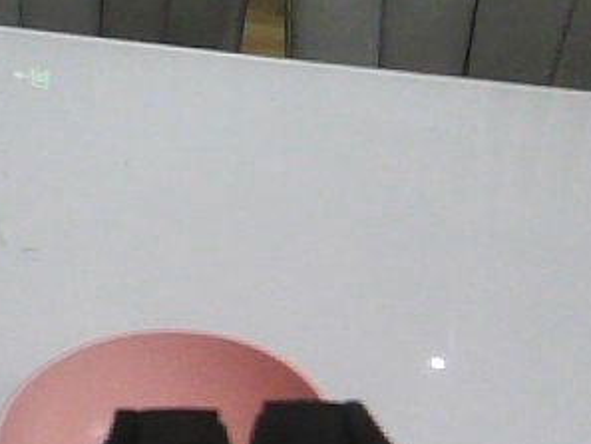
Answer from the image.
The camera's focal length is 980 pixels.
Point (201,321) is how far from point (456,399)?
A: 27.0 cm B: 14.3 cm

B

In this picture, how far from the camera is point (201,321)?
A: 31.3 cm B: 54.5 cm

B

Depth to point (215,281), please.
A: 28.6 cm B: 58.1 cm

B

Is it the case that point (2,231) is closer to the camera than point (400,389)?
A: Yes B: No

B

